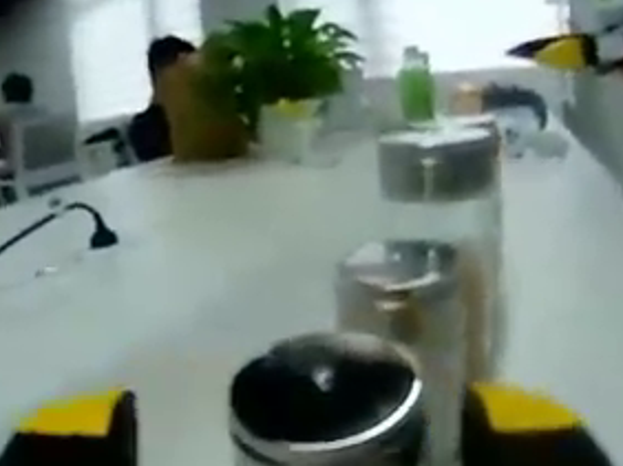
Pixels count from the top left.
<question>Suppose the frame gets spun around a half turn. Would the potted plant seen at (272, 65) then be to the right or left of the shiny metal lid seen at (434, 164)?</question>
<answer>right</answer>
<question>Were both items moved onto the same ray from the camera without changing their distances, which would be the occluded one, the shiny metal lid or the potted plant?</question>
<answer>the potted plant</answer>
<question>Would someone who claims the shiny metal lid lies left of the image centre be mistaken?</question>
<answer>yes</answer>
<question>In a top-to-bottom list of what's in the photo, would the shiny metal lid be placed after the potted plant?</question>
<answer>yes</answer>
